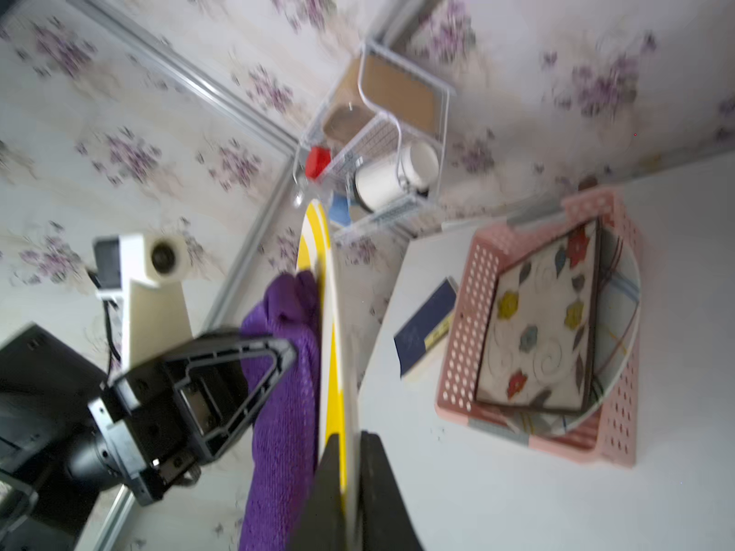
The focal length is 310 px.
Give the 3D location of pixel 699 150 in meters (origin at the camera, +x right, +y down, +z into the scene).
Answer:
(0.426, -0.150, 0.425)

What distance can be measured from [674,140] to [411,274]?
1.650 ft

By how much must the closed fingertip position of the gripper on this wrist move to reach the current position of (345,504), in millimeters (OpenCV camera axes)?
(1, -3, -27)

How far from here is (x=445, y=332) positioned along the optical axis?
0.59 meters

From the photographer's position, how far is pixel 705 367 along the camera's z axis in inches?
12.68

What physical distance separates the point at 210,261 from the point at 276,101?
35.8cm

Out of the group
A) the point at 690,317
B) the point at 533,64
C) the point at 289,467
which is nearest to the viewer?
the point at 289,467

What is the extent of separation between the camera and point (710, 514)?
27.9 centimetres

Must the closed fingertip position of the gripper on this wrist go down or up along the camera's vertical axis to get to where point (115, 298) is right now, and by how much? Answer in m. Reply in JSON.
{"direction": "up", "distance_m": 0.037}

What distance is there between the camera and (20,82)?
1.705ft

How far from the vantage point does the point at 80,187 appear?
55.9 centimetres

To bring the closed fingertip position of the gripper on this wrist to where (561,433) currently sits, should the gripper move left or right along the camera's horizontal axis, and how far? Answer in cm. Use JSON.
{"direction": "right", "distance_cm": 19.6}

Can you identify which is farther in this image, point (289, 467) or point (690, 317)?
point (690, 317)

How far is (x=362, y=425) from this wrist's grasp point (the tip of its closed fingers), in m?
0.67

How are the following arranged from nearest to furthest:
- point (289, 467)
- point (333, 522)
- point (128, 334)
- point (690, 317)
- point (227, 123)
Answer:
point (333, 522) → point (289, 467) → point (128, 334) → point (690, 317) → point (227, 123)

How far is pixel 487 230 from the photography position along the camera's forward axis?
52.4 cm

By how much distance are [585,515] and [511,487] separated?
0.08 meters

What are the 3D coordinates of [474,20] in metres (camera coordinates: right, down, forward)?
(0.138, -0.311, 0.412)

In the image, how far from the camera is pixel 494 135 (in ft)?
1.79

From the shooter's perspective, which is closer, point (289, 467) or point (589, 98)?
point (289, 467)

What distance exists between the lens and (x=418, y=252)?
32.74 inches

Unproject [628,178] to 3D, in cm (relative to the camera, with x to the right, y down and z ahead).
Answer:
(38.0, -13.2, 47.9)

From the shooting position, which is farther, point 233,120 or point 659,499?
point 233,120

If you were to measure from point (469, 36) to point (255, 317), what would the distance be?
46.3 cm

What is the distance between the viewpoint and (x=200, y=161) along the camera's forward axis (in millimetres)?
669

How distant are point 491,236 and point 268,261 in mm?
497

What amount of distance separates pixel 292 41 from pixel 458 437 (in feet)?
2.21
